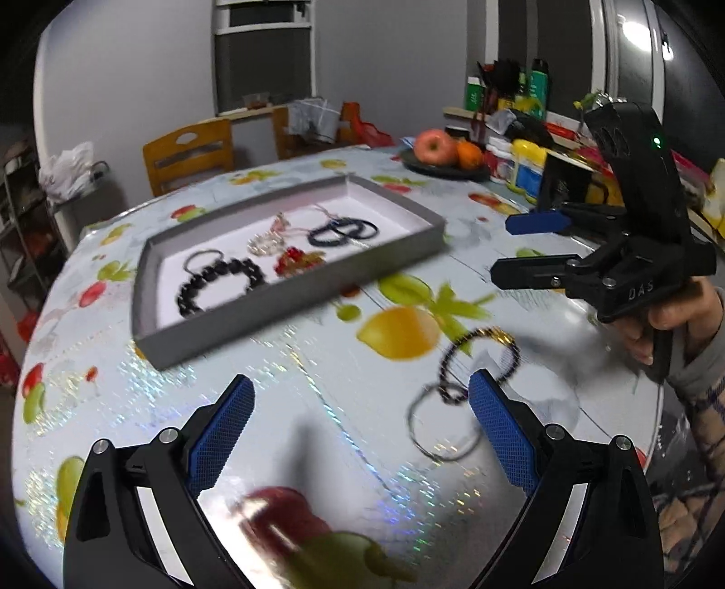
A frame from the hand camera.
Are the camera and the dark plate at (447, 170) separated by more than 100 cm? nope
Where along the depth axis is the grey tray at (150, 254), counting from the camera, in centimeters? 25.6
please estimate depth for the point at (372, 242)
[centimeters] 29.9
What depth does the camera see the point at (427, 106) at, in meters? 1.049
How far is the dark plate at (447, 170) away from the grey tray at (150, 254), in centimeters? 51.1
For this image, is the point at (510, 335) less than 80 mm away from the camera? nope
